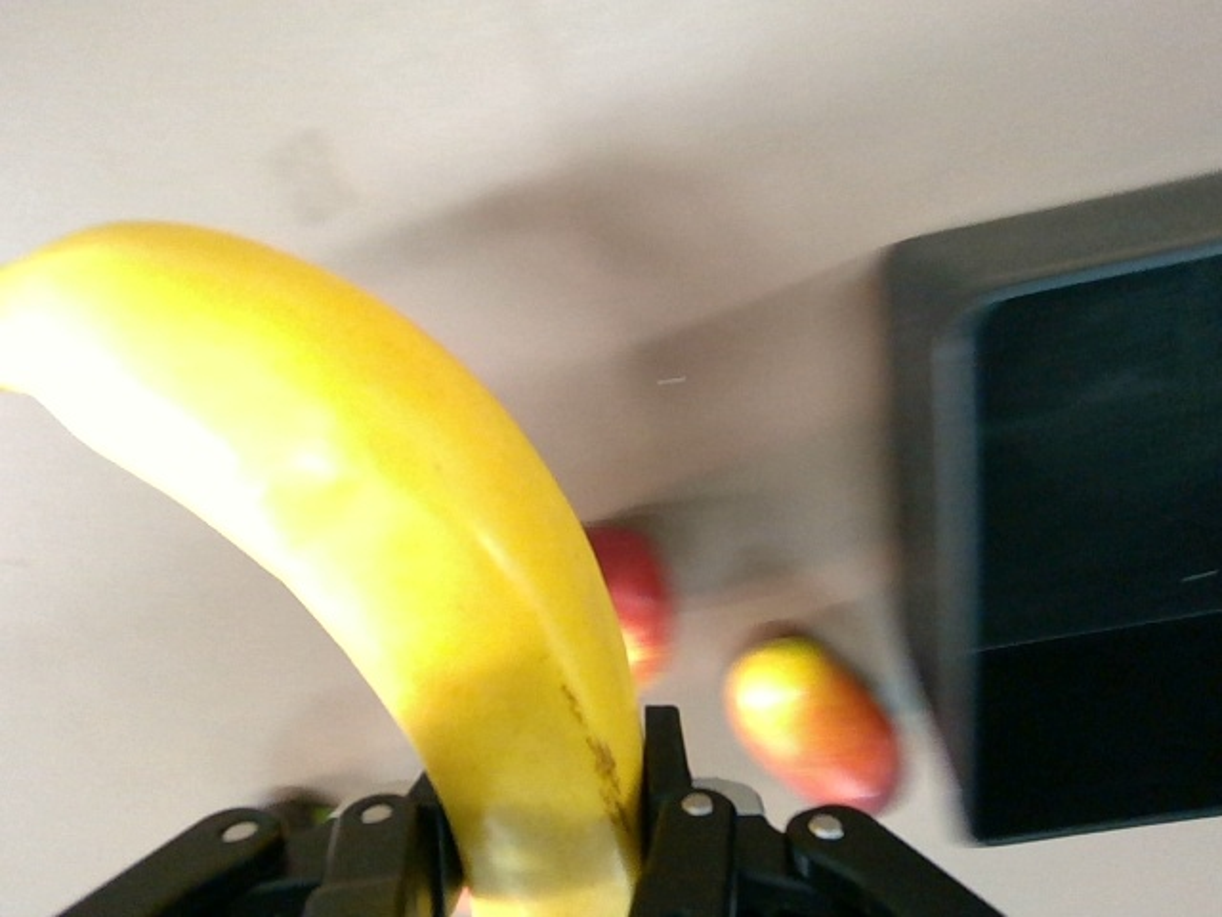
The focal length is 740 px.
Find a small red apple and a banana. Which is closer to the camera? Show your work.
Small red apple: at (812, 725), depth ≈ 34.6 cm
Banana: at (222, 367), depth ≈ 9.3 cm
Compare the depths: 9.3 < 34.6
Closer to the camera: banana
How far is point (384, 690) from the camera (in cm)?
10.6
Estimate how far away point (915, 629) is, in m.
0.348
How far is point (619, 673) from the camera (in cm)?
11.6
